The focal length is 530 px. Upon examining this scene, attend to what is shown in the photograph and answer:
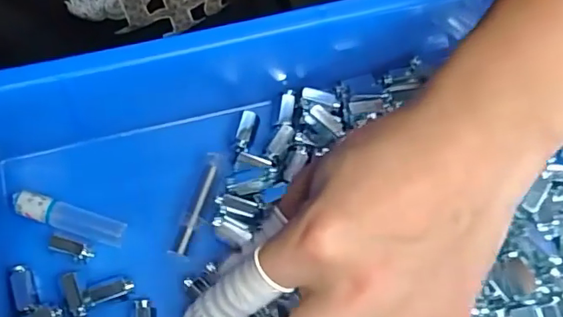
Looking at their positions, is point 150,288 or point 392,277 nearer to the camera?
point 392,277

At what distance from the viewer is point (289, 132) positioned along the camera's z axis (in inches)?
11.24

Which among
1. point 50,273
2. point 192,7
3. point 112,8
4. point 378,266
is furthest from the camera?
point 192,7

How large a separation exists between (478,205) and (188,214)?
0.13 meters

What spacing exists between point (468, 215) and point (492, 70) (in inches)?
2.07

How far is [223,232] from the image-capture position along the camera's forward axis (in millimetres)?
261

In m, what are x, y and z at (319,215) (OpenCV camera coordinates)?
(0.013, 0.020, 0.193)

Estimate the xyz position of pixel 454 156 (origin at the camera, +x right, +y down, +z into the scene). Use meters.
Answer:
(0.061, -0.001, 0.206)

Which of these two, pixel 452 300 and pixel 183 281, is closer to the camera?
pixel 452 300

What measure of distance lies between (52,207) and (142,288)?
0.06 m

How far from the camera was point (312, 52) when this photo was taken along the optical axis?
294 mm

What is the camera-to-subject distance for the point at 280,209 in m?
0.24

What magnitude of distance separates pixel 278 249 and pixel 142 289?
8.6cm

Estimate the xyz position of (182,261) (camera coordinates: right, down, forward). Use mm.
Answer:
(-49, 50, 252)

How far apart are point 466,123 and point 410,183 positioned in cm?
3.1

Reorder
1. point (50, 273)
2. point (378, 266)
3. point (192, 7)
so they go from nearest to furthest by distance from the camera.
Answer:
point (378, 266) → point (50, 273) → point (192, 7)

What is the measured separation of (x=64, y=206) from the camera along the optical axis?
24.8cm

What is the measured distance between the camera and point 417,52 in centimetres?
30.1

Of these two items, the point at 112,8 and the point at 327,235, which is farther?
the point at 112,8

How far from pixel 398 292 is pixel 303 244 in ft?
0.12

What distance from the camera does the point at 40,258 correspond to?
0.799 ft

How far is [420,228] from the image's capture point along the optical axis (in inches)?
7.82

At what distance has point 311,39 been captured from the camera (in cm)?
29.4
